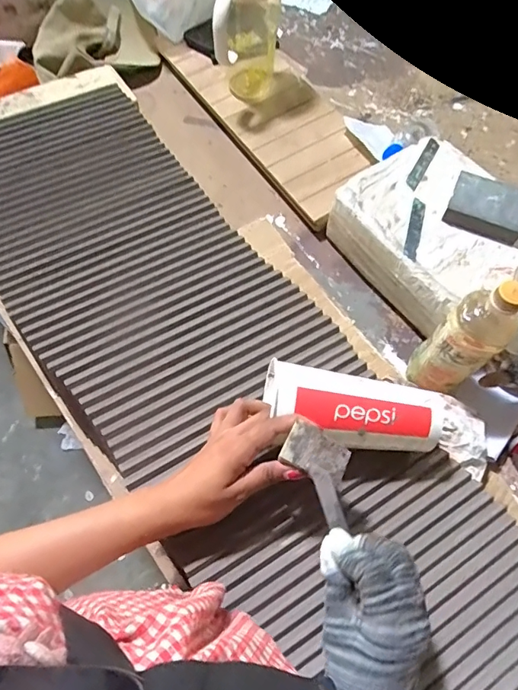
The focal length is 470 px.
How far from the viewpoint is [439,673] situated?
0.397 metres

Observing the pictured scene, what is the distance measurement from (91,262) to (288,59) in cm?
58.9

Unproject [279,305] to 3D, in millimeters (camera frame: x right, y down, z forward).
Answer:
(24, -46, 583)

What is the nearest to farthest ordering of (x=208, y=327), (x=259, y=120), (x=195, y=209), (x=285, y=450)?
(x=285, y=450), (x=208, y=327), (x=195, y=209), (x=259, y=120)

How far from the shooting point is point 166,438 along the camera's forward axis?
49.3 centimetres

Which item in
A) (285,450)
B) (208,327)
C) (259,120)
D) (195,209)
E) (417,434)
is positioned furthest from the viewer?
(259,120)

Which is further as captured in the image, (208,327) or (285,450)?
(208,327)

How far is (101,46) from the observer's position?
915 millimetres

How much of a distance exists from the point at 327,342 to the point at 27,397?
1.241 m

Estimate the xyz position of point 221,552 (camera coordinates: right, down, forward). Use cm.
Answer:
(-3.7, 20.1, 43.4)

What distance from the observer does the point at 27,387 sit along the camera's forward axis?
1463mm

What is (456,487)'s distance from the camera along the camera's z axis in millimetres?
481

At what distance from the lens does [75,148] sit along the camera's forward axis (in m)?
0.691

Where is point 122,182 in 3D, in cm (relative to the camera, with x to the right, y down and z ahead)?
(-19.1, -22.3, 66.8)

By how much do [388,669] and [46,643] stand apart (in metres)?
0.230

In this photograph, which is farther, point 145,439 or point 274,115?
point 274,115

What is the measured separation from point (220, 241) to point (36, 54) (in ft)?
1.958

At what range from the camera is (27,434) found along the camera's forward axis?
150.7 centimetres

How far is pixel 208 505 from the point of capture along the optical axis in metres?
0.398

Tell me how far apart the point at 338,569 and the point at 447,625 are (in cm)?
16.8

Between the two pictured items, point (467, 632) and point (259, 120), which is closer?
point (467, 632)

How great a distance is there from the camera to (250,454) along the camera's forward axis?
403mm

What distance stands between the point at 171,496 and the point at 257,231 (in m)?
0.485
